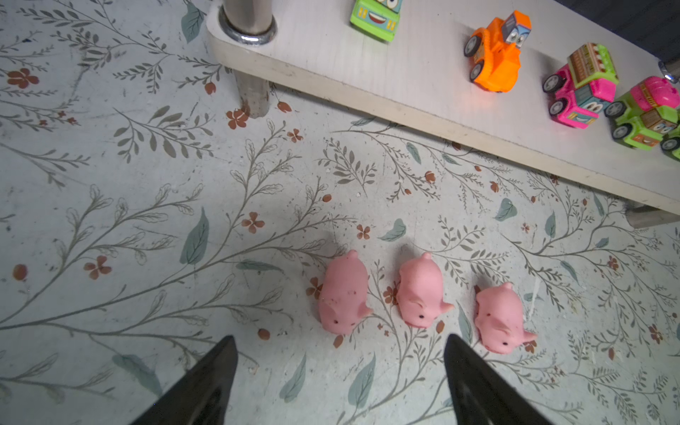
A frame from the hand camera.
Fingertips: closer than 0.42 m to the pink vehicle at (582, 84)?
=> yes
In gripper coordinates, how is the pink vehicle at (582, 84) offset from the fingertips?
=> 0.184 m to the right, then 0.088 m up, then 0.137 m forward
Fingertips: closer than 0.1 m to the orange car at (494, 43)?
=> no
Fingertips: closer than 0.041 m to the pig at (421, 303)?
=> no
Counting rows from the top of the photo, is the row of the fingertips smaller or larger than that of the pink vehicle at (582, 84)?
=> larger
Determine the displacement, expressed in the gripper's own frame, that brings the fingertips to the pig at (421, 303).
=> 0.055 m to the right, then 0.033 m down, then 0.054 m forward
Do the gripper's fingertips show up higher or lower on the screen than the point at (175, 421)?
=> higher
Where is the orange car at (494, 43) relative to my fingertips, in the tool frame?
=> 0.109 m to the right, then 0.112 m up, then 0.135 m forward
